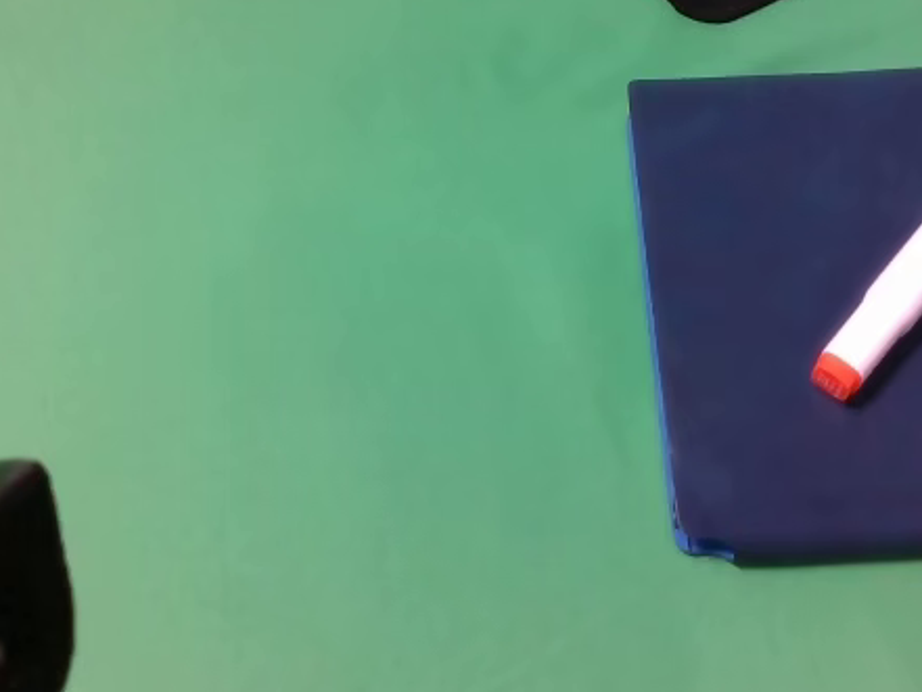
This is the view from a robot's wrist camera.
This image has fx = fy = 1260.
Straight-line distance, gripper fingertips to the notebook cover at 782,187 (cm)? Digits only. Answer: 29.4
